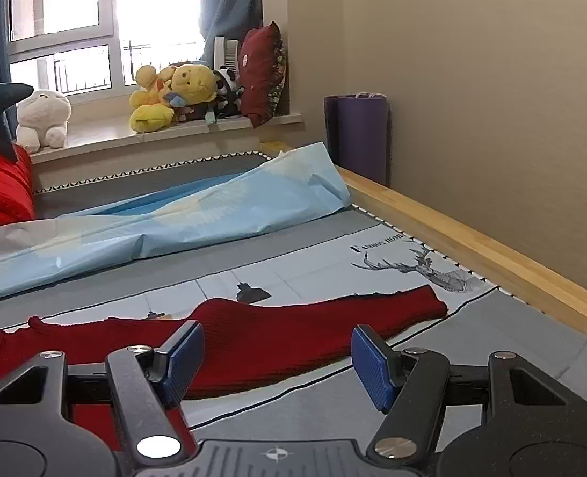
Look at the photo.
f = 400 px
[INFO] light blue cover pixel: column 153, row 225
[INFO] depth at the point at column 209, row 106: 150 centimeters
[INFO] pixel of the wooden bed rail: column 523, row 274
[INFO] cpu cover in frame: No
